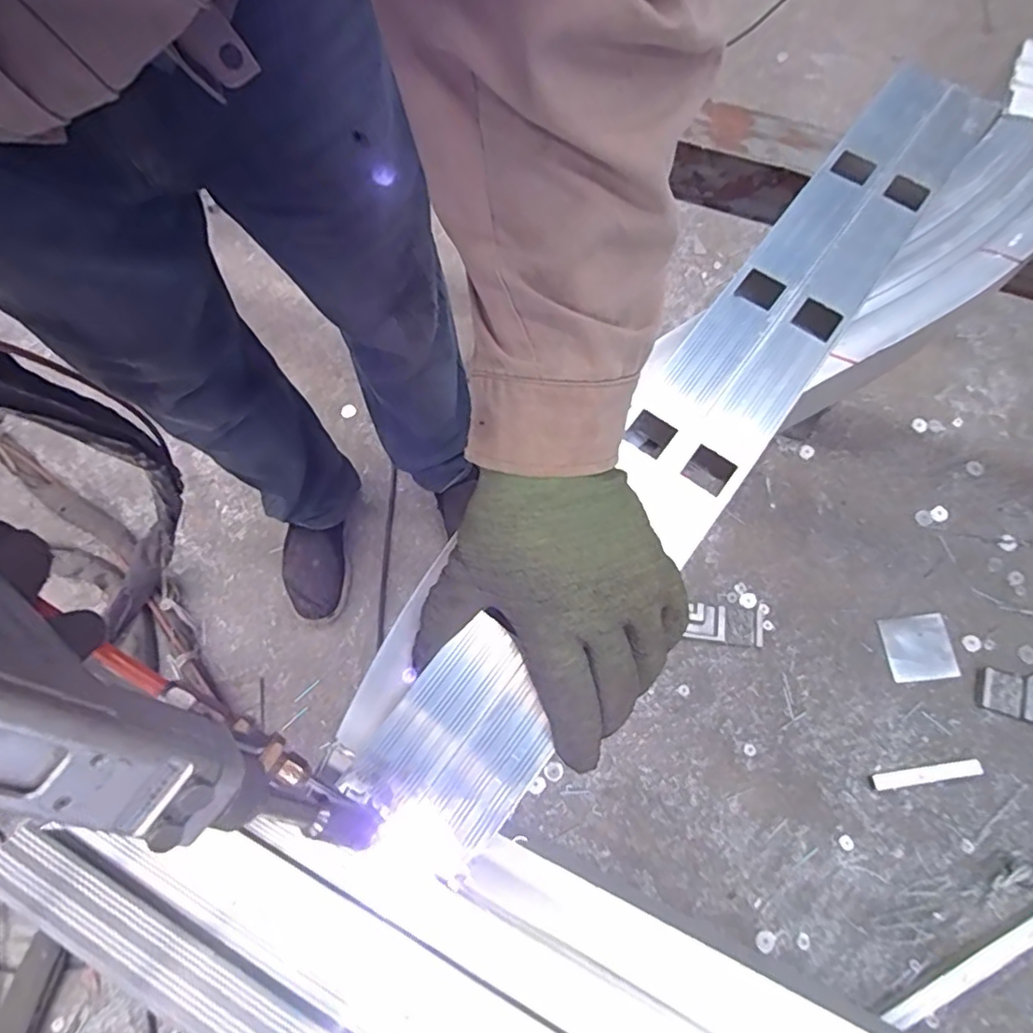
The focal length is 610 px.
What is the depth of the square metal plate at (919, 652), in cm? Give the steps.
Edge pixels: (885, 654), (952, 644)
True size ≈ 10.9 cm
Apparent size = √((952 - 885)² + (654 - 644)²) = 68 px
Depth = focal length × true size / apparent size = 610 × 10.9 / 68 = 97.8 cm
